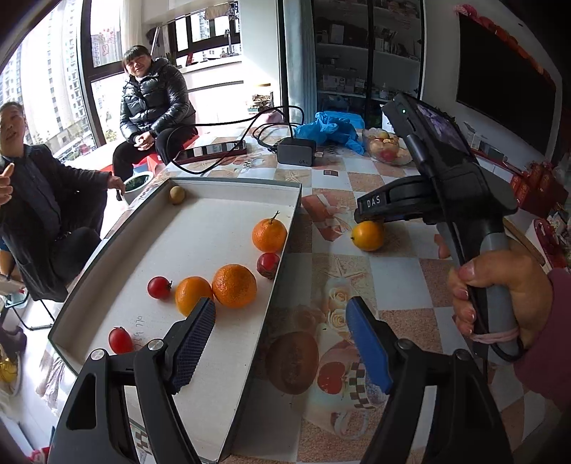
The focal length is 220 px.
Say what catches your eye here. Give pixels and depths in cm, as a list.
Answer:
- small tan round fruit [177, 195]: 29.3 cm
- dark red fruit [268, 264]: 19.7 cm
- white tray [200, 228]: 26.2 cm

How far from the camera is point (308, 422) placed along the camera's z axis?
4.59 inches

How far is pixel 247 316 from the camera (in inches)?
7.10

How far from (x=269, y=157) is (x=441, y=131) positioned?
33.9 centimetres

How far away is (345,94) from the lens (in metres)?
1.444

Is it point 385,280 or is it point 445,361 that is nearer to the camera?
point 445,361

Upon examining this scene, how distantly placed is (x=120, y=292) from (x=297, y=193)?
245 mm

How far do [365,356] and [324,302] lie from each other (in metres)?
0.109

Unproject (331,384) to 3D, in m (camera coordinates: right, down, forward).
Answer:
(0.038, 0.106, 0.137)

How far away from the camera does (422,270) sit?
20.5cm

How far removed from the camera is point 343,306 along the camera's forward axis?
0.607 feet

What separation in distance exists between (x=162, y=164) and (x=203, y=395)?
1.580 metres

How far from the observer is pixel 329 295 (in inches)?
7.63

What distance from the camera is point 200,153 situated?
17.00 inches

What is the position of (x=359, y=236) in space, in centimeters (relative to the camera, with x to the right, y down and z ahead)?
(8.2, -0.8, 21.7)

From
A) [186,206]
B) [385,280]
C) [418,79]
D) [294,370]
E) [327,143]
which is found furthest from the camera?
[418,79]

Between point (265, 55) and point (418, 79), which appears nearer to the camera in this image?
point (265, 55)

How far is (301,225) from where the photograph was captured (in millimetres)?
262
